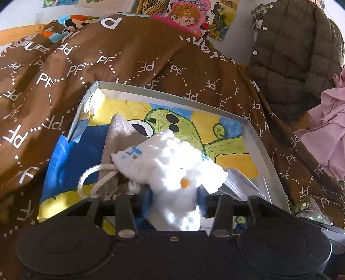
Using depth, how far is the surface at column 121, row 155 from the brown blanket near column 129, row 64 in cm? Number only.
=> 23.5
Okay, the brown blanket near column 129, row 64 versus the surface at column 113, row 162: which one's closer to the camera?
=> surface at column 113, row 162
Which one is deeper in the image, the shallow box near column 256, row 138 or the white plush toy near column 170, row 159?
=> shallow box
